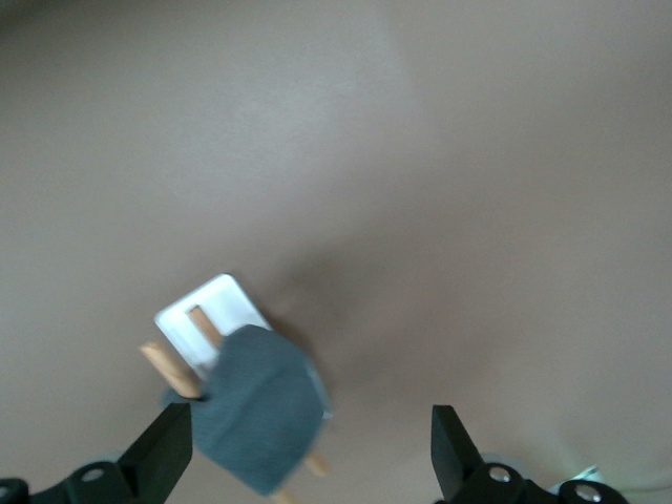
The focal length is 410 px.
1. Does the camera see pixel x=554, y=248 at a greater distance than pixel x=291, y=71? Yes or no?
yes
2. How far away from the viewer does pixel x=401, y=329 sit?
about 53.8 centimeters
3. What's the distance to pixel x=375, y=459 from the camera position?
about 57.7 centimeters
